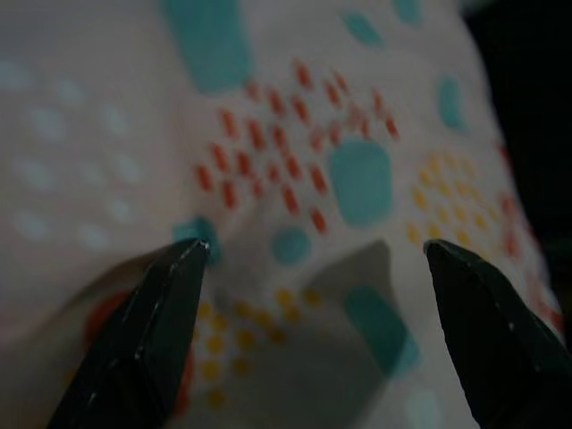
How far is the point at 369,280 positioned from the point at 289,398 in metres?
0.04

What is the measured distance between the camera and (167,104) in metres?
0.10

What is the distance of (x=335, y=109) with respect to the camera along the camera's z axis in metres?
0.14

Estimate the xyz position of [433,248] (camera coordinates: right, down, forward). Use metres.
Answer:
(0.041, 0.010, 0.105)

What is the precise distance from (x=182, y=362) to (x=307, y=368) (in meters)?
0.04

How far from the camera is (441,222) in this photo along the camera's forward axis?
14.2 centimetres

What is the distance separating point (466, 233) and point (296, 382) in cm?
9.3

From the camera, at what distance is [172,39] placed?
0.341 ft

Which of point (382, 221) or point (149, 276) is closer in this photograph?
point (149, 276)

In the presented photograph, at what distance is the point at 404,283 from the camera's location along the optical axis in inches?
4.92

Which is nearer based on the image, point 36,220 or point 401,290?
point 36,220

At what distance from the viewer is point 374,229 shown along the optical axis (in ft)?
0.42

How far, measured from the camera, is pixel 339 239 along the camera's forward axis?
0.418 ft

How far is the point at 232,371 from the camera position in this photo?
0.10 meters

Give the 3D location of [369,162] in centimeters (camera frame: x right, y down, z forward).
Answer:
(2.8, -1.8, 12.8)

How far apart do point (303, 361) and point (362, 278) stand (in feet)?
0.11

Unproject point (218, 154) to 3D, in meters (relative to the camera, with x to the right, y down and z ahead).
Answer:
(-0.023, -0.019, 0.117)

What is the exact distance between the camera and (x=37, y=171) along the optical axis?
8.7 cm

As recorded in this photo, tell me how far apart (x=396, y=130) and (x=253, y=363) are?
0.10 m

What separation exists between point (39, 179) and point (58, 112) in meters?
0.02
